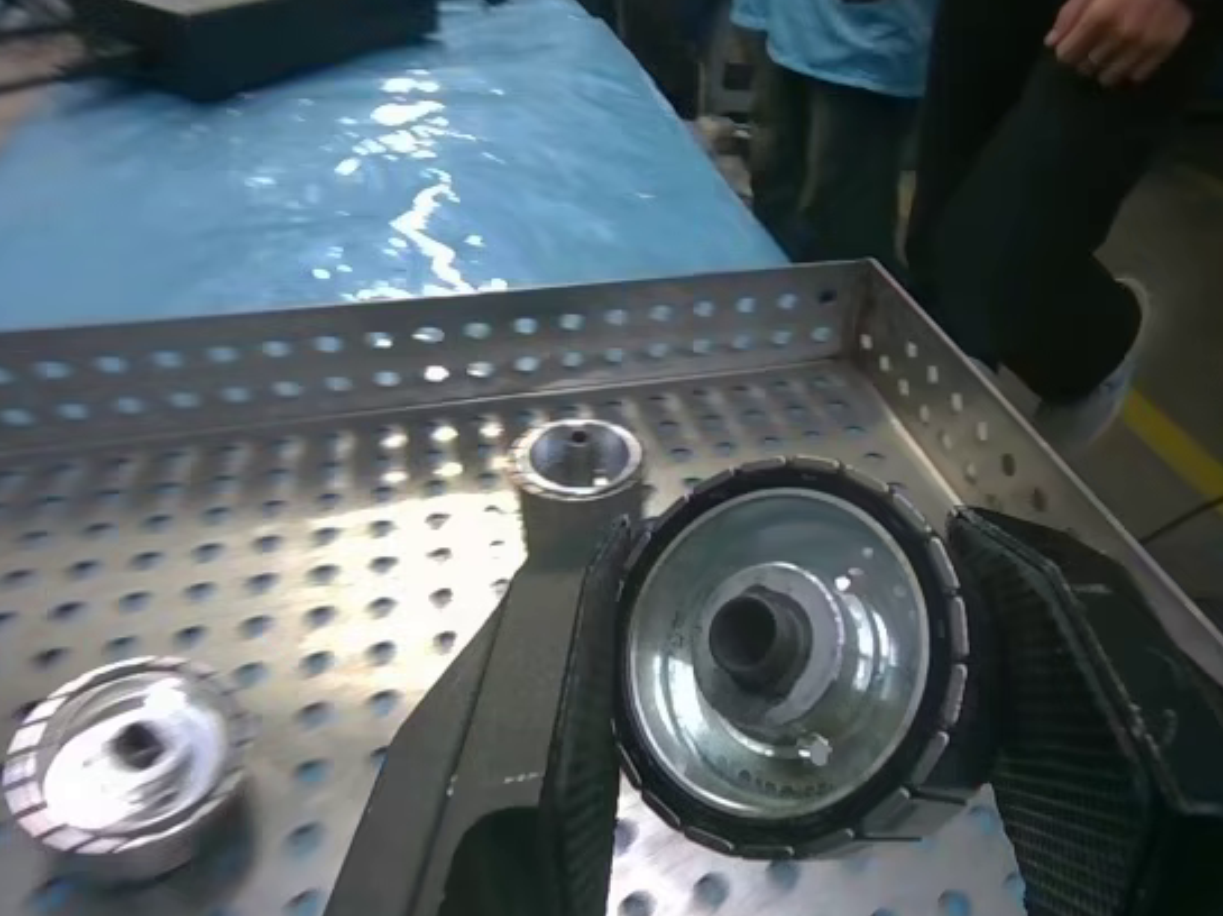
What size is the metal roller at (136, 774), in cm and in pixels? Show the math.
Actual size ≈ 4.5 cm
Edges: (65, 685), (197, 850)
Size in pixels = √((197 − 65)² + (850 − 685)²) = 211 px
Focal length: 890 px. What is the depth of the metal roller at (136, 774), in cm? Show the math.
Depth = focal length × actual size ÷ size in pixels = 890 × 4.5 ÷ 211 = 19.0 cm
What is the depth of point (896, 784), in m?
0.081
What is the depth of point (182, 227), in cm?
40.1
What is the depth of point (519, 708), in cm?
6.9
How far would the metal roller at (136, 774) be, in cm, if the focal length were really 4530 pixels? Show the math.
Depth = focal length × actual size ÷ size in pixels = 4530 × 4.5 ÷ 211 = 96.6 cm
